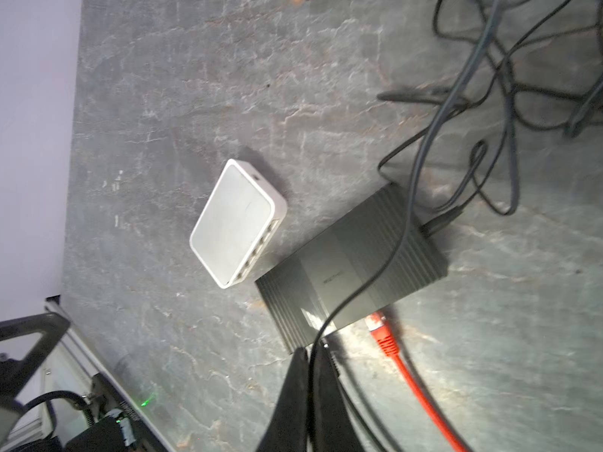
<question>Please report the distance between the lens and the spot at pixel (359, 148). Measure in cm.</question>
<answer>20.0 cm</answer>
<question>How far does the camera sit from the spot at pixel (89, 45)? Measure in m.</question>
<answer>0.394 m</answer>
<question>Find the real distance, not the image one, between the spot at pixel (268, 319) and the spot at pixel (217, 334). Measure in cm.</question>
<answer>7.9 cm</answer>
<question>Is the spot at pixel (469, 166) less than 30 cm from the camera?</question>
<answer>yes</answer>
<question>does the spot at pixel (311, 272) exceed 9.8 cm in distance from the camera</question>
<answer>yes</answer>
